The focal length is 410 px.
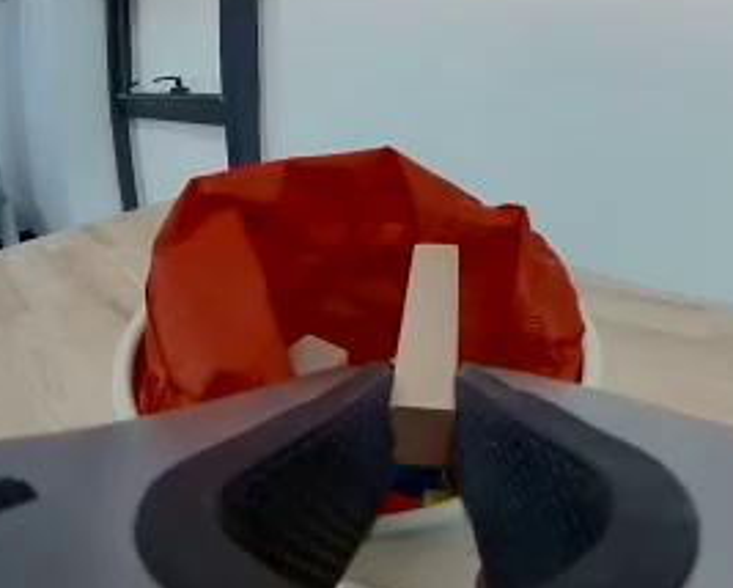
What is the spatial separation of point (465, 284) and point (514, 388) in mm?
91

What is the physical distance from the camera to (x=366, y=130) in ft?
3.508

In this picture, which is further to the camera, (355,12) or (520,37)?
(355,12)

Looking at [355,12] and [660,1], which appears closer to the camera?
[660,1]

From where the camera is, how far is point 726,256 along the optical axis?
71.9 cm

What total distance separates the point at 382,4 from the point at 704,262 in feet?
3.287

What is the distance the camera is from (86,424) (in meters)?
0.354

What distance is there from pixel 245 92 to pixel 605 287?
3.768 feet

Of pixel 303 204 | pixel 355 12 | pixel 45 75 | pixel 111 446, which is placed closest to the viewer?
pixel 111 446

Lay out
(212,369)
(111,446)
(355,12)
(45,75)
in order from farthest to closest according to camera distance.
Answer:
1. (45,75)
2. (355,12)
3. (212,369)
4. (111,446)

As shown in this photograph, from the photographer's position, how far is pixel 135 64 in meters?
1.567

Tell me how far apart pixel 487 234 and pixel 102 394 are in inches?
15.51

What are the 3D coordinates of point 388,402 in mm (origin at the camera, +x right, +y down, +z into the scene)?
(6, 29, 115)

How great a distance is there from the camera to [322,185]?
195 mm

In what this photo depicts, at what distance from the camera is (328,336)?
0.873 ft

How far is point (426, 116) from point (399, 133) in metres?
0.093

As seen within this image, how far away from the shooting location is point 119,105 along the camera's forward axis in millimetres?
1671

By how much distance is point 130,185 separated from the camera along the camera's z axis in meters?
1.878

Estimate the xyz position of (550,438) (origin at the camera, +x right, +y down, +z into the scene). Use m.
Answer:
(0.034, 0.029, 0.078)

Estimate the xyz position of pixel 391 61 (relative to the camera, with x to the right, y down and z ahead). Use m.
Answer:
(0.052, -0.581, 0.936)

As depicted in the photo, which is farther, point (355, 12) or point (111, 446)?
point (355, 12)

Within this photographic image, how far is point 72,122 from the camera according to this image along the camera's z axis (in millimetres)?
1582

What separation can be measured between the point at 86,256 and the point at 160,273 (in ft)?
2.061
